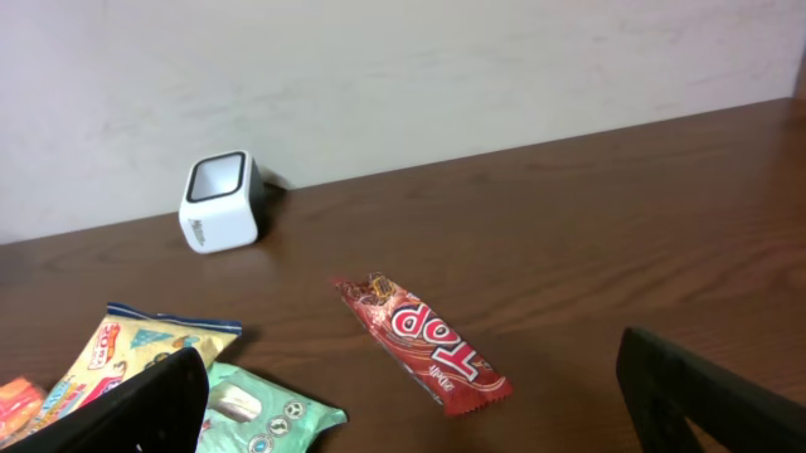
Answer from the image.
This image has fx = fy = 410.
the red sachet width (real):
4.3 centimeters.
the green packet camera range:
25.1 centimeters.
